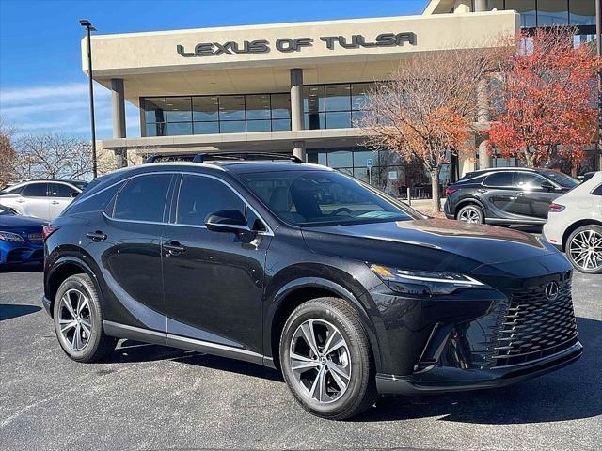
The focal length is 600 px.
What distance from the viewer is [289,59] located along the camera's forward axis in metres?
30.5

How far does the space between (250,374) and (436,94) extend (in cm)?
1913

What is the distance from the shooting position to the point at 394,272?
3656mm

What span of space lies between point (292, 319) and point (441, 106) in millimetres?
19563

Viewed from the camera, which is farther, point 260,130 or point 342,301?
point 260,130

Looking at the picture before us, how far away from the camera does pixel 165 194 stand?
512 centimetres

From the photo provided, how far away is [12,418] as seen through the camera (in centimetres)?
426

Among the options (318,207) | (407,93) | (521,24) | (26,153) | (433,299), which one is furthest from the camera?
(521,24)

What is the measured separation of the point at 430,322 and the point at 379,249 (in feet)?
1.87

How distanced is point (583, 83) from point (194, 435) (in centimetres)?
2238

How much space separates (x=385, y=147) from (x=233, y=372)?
25.8m

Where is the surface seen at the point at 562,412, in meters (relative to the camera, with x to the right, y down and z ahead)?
(1.77, 1.27, 4.04)

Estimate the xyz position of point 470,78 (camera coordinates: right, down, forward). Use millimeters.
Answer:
(6529, -5661, 23016)

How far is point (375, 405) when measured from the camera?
423cm

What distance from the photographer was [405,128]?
22.4 m

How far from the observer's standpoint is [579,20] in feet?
115

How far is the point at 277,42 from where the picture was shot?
3055 cm

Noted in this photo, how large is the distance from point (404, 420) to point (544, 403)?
1.05 m

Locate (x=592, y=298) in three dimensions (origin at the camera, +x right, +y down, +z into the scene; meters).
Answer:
(3.77, 0.94, 7.76)

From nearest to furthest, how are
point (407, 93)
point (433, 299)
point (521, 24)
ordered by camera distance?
1. point (433, 299)
2. point (407, 93)
3. point (521, 24)

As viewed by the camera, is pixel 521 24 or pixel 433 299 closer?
pixel 433 299

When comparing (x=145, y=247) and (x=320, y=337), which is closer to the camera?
(x=320, y=337)

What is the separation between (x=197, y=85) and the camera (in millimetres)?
35000
